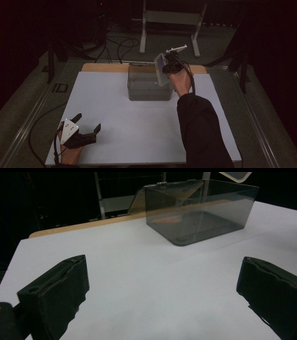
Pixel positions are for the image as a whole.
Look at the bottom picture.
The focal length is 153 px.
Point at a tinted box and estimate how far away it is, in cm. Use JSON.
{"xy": [200, 210], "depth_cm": 29.4}
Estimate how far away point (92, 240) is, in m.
0.354
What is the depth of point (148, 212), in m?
0.395
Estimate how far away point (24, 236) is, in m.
1.145
